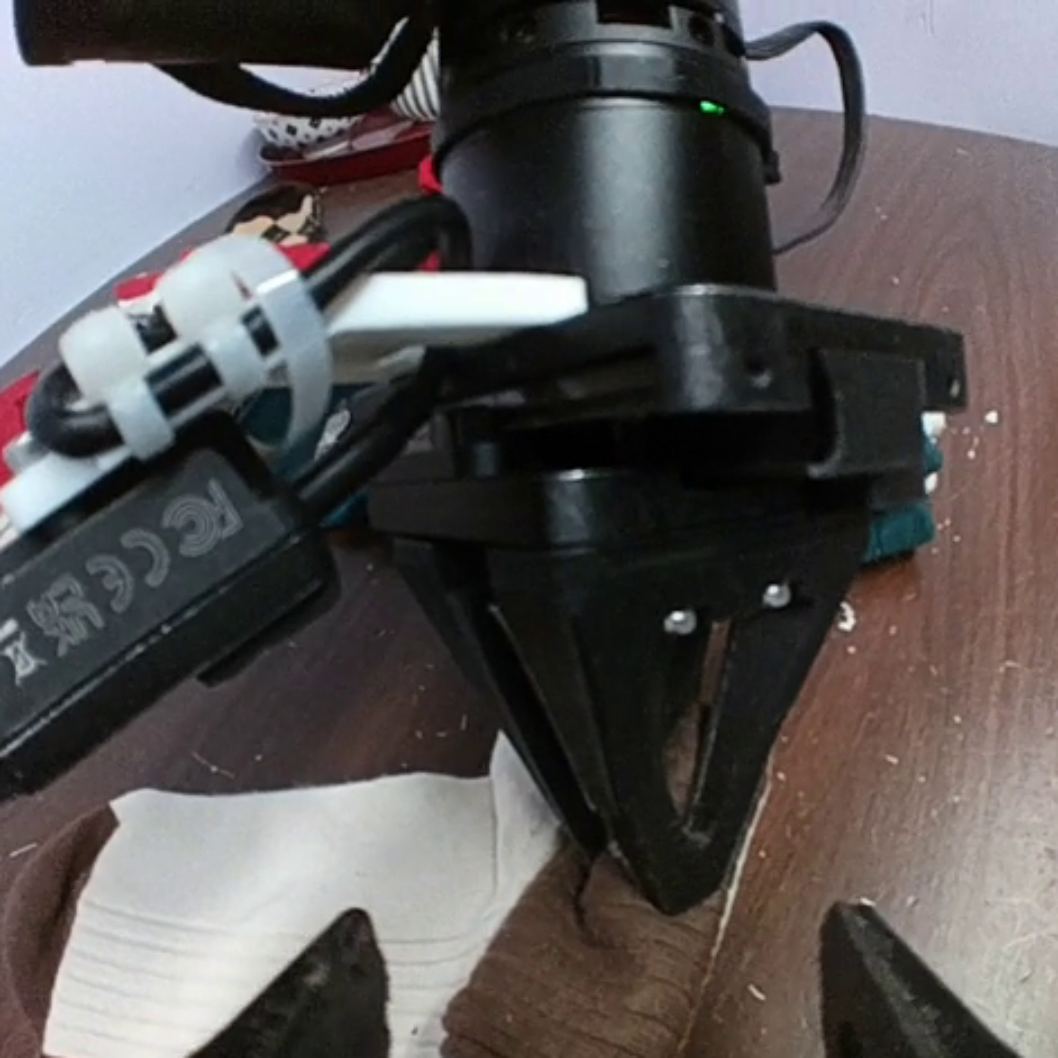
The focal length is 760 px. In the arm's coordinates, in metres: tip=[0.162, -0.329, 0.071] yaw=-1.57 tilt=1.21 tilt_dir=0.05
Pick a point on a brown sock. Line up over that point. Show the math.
Brown sock: at (587, 987)
Spot straight below the gripper: (627, 991)
Error right in the image ≈ -0.007 m
Error up in the image ≈ 0.001 m
Image right, in the arm's axes = (cos(yaw), sin(yaw)) = (cos(-1.57), sin(-1.57)) = (0.001, -1.000)
Image up, in the arm's axes = (-sin(yaw), cos(yaw)) = (1.000, 0.001)
Move = error right * image right + error up * image up = -0.007 * (0.001, -1.000) + 0.001 * (1.000, 0.001) = (0.001, 0.007) m
Goal = tip + move = (0.162, -0.329) + (0.001, 0.007) = (0.163, -0.322) m
Distance to move = sqrt(0.001^2 + 0.007^2) = 0.007 m
Lined up before moving (within 0.02 m)? 0.007 < 0.02, so yes
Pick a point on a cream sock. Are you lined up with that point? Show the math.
Cream sock: at (207, 892)
Spot straight below the gripper: (627, 991)
Error right in the image ≈ -0.109 m
Error up in the image ≈ 0.025 m
Image right, in the arm's axes = (cos(yaw), sin(yaw)) = (cos(-1.57), sin(-1.57)) = (0.001, -1.000)
Image up, in the arm's axes = (-sin(yaw), cos(yaw)) = (1.000, 0.001)
Move = error right * image right + error up * image up = -0.109 * (0.001, -1.000) + 0.025 * (1.000, 0.001) = (0.025, 0.109) m
Goal = tip + move = (0.162, -0.329) + (0.025, 0.109) = (0.187, -0.220) m
Distance to move = sqrt(0.025^2 + 0.109^2) = 0.112 m
Lined up (within 0.02 m)? 0.112 >= 0.02, so no
